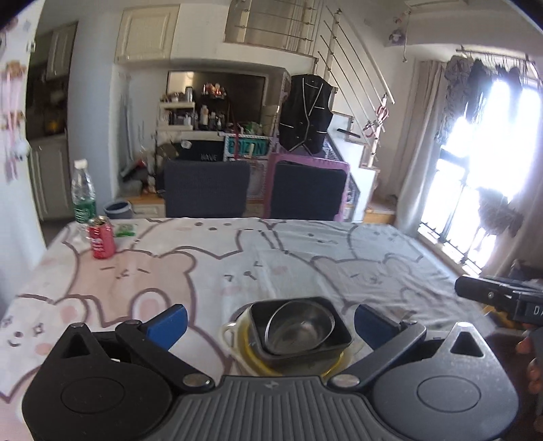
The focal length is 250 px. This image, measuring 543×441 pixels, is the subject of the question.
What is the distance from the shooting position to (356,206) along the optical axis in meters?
2.697

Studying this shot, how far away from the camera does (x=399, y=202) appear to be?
284.5 cm

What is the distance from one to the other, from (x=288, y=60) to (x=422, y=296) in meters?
2.036

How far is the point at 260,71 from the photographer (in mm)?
1950

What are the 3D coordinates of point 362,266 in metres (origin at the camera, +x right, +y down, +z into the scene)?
(0.259, 0.053, 0.680)

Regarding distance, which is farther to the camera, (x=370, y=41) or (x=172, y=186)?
(x=370, y=41)

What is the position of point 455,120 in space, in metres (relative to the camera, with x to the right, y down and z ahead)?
(1.628, -1.126, 1.576)

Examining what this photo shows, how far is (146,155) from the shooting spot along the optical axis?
224.9 cm

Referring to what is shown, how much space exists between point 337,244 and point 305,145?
1627mm

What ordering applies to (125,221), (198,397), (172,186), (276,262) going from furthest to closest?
(172,186) > (125,221) > (276,262) > (198,397)

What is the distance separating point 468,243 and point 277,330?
289.3cm

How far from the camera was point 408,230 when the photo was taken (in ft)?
9.247

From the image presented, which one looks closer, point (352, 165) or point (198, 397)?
point (198, 397)

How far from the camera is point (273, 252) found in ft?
2.227

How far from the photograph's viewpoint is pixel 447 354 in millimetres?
63

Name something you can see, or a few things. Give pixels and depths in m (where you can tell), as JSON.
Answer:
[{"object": "side handle", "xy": [230, 334]}, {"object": "round steel bowl", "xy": [299, 326], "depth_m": 0.368}, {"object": "black square dish", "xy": [302, 346], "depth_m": 0.323}, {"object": "worktop", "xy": [238, 265], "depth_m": 0.611}, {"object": "yellow-rimmed plate", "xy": [249, 353], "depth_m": 0.325}]

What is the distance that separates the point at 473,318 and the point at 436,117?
9.156 feet

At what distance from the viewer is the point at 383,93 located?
2.072m
